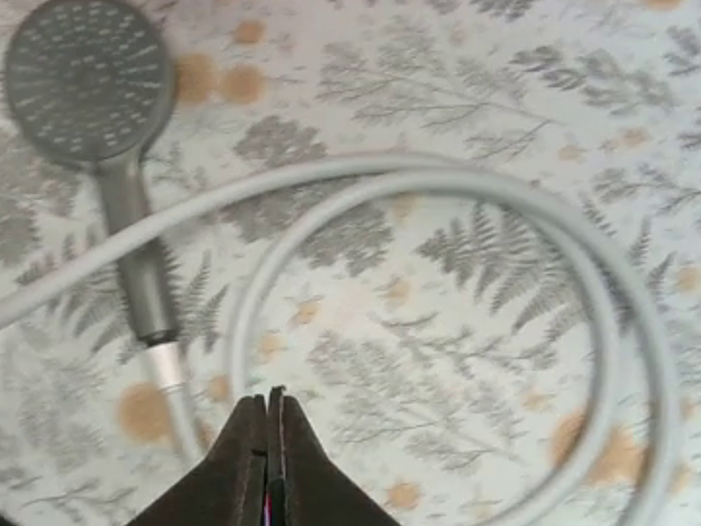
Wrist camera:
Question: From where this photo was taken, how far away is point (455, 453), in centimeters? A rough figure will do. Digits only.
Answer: 49

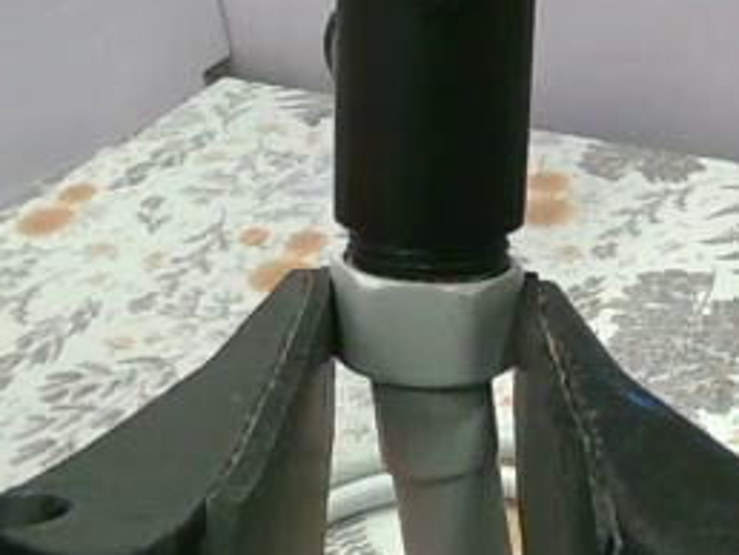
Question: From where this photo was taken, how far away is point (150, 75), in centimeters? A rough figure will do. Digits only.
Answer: 96

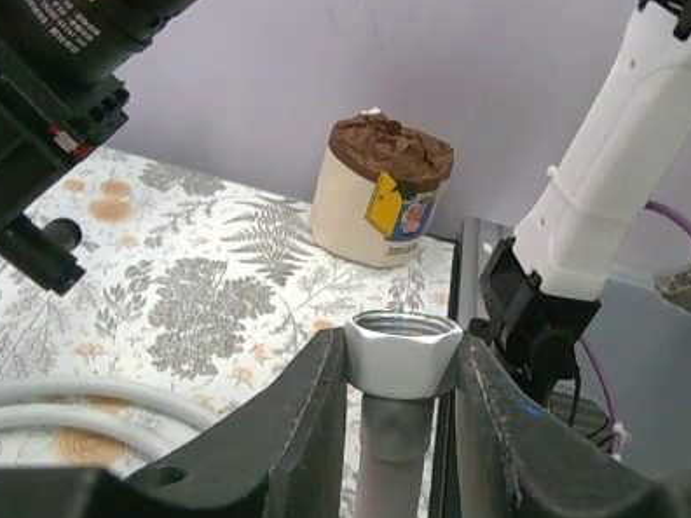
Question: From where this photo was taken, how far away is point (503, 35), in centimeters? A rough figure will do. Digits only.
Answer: 69

